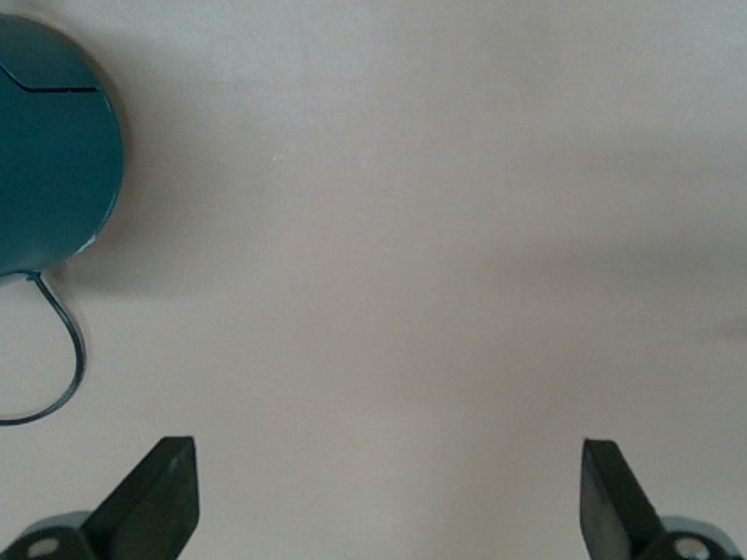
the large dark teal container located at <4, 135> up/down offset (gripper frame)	10.5 centimetres up
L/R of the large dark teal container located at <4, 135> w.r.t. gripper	Left
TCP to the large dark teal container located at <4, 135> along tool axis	28.9 centimetres
